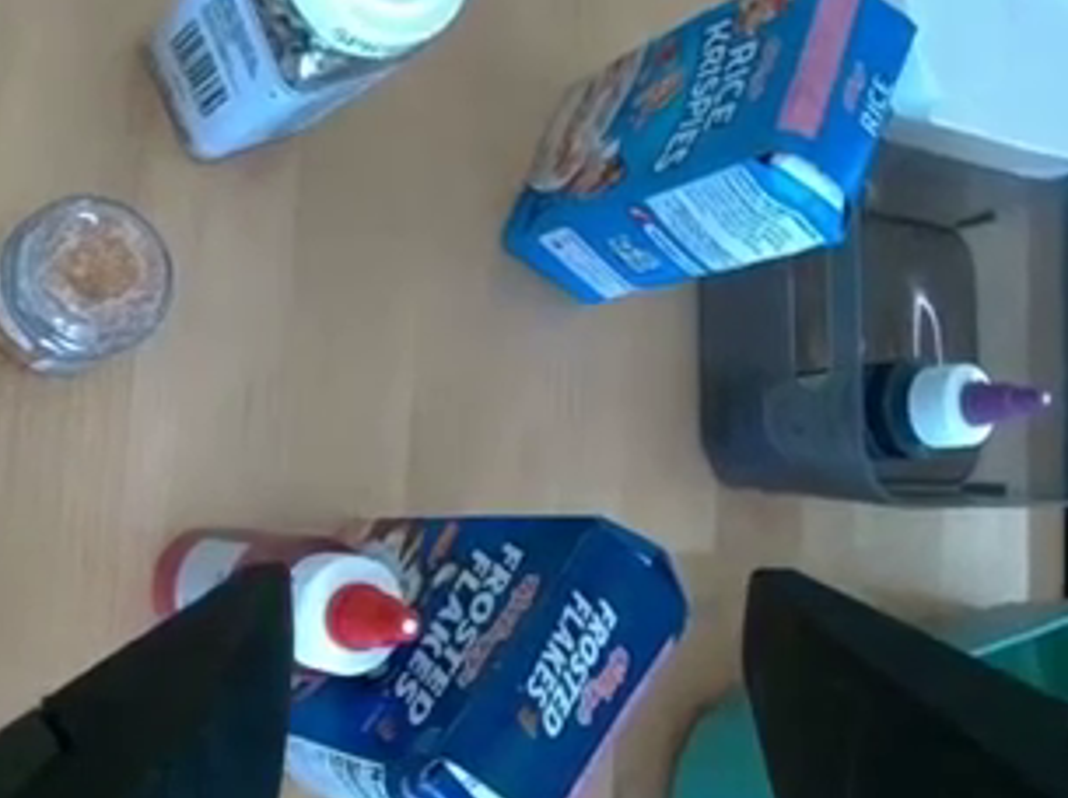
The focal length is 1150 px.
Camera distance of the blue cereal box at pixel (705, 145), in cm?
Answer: about 32.5 cm
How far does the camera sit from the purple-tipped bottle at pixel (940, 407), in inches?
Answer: about 14.6 in
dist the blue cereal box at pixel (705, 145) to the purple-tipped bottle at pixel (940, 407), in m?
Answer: about 0.125 m
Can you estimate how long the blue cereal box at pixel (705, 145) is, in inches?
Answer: about 5.4 in
